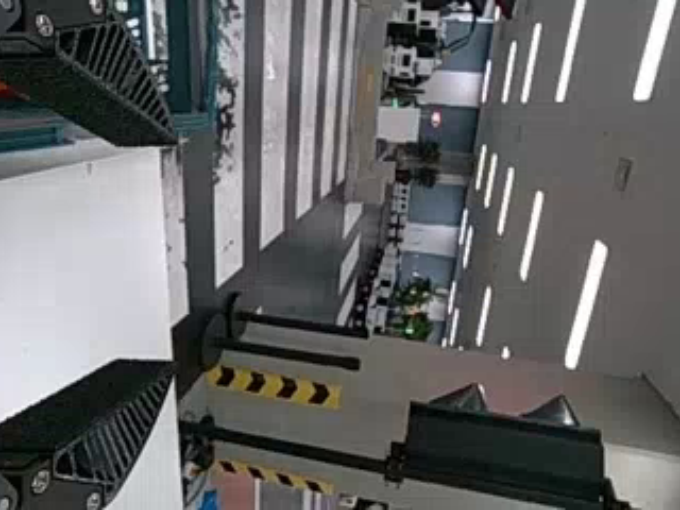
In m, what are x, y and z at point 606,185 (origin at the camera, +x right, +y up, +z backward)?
(2.333, 0.606, -4.027)

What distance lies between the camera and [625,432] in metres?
2.45

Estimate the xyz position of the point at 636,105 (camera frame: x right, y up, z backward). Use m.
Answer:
(2.356, 1.194, -3.648)

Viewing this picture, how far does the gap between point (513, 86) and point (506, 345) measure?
5.33 m

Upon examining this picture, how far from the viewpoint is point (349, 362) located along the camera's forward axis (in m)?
2.52

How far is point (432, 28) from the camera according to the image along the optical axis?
8931 mm

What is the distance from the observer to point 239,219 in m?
2.91

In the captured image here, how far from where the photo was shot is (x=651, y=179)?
3.27m

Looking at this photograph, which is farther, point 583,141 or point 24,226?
point 583,141

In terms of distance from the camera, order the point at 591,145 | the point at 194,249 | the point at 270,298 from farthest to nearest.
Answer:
the point at 591,145 → the point at 270,298 → the point at 194,249

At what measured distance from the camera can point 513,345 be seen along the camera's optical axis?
21.294 ft

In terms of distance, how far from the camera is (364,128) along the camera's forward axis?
22.834 feet

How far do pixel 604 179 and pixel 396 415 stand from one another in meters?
3.02

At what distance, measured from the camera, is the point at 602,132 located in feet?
14.09

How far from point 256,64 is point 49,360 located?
269.7 cm

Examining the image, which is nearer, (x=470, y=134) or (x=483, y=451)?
(x=483, y=451)

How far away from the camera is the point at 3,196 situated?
40.2cm

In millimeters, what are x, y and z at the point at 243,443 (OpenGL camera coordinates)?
(-384, -748, -1825)

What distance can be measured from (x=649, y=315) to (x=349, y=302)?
6.14m

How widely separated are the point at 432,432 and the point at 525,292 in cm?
494.0

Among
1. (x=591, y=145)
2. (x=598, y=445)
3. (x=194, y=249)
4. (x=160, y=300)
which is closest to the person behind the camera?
(x=160, y=300)

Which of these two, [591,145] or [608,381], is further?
[591,145]

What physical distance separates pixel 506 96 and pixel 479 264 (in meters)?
3.63
